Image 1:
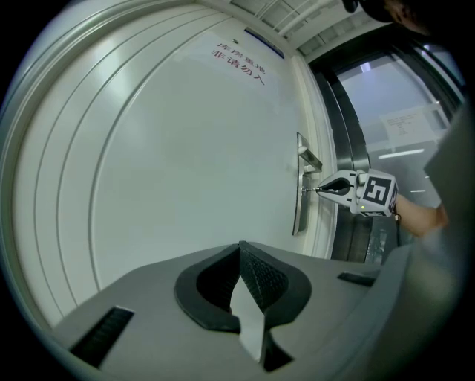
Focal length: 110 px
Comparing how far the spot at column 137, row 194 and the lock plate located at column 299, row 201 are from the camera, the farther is the lock plate located at column 299, row 201.
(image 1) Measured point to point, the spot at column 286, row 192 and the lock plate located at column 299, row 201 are 6.6 cm apart.
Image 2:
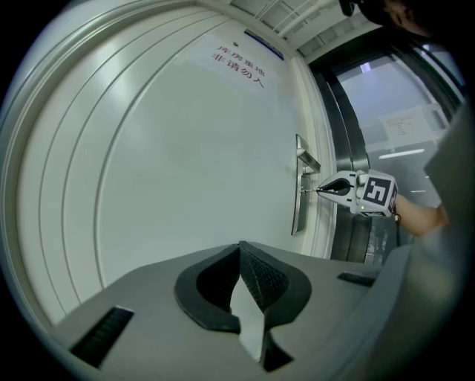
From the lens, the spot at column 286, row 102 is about 34.4 cm away.
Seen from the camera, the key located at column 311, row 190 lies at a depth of 34.8 cm.
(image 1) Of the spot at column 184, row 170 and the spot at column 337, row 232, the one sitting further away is the spot at column 337, row 232.
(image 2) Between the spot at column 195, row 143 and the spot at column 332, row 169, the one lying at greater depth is the spot at column 332, row 169.
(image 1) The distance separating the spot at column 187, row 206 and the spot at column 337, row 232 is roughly 69.0 cm.
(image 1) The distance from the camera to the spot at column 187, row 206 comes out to 15.9 cm.
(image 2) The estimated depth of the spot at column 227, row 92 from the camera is 21.6 cm.
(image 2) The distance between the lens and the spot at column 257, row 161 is 24.7 cm.
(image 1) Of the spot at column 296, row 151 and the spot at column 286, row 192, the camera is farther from the spot at column 296, row 151.
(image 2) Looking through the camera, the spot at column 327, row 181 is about 26.6 cm away.
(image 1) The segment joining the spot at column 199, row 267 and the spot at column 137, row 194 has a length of 13.6 cm.
